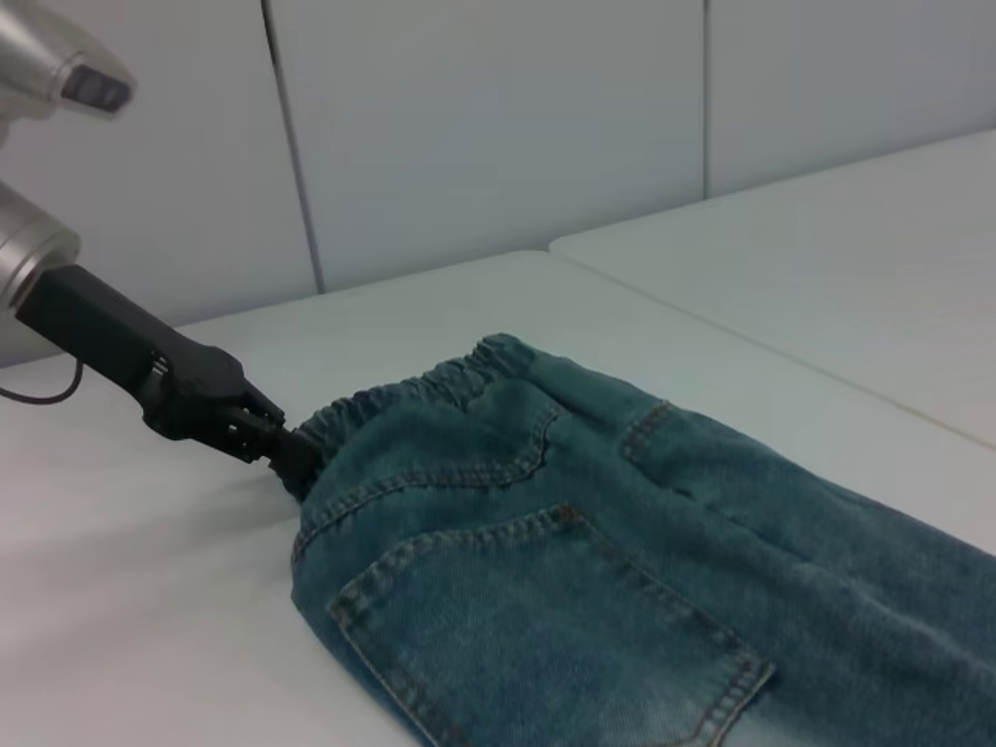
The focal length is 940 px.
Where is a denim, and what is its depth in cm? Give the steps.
Location: (545, 556)
Endpoints: (296, 541), (956, 541)
Size in pixels = 956 − 296 = 660 px
True size ≈ 26.6 cm
Depth = focal length × true size / size in pixels = 940 × 26.6 / 660 = 37.9 cm
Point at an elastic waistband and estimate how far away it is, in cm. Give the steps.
Location: (500, 357)
Endpoints: (314, 441), (531, 348)
Size in pixels = √((531 − 314)² + (441 − 348)²) = 236 px
True size ≈ 12.5 cm
Depth = focal length × true size / size in pixels = 940 × 12.5 / 236 = 49.8 cm
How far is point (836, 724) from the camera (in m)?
0.31
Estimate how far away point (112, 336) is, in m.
0.44
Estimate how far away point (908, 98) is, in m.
1.00
